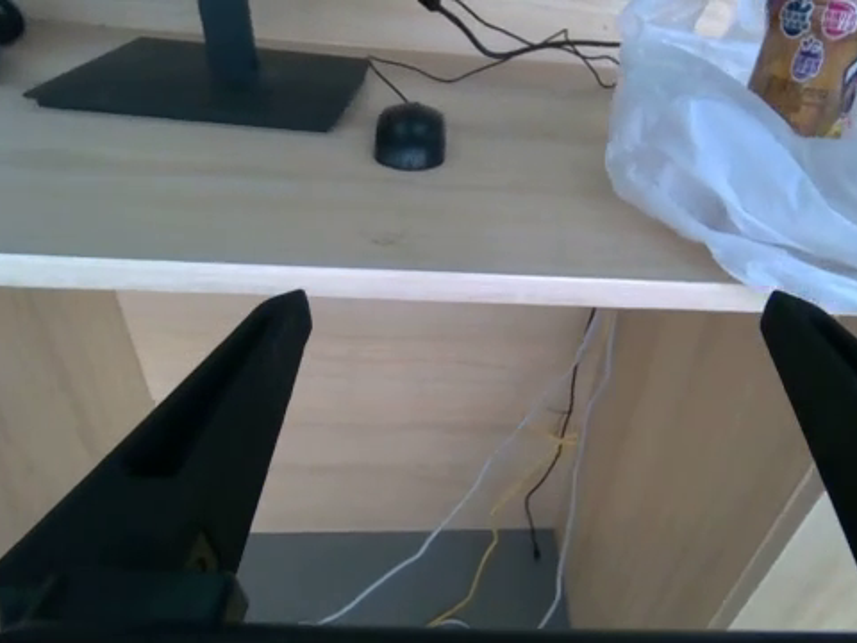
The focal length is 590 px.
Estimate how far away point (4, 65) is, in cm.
49.6
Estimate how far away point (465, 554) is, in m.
1.133
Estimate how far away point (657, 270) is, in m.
0.338
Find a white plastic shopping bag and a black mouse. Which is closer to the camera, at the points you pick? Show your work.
White plastic shopping bag: pixel (822, 197), depth: about 27.3 cm
Black mouse: pixel (411, 136), depth: about 41.1 cm
Depths: 27.3 < 41.1
Answer: white plastic shopping bag
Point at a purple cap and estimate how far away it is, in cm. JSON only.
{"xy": [825, 61], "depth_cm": 30.7}
